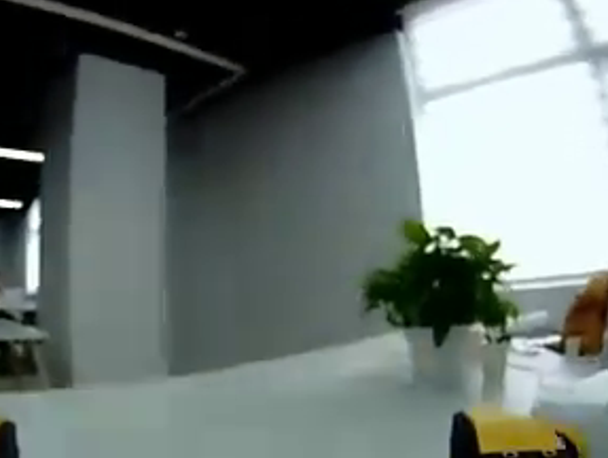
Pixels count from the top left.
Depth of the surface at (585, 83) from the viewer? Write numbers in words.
Two hundred seven centimetres.
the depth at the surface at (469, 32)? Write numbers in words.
Two hundred fifty-one centimetres.
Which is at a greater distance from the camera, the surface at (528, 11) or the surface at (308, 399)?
The surface at (528, 11).
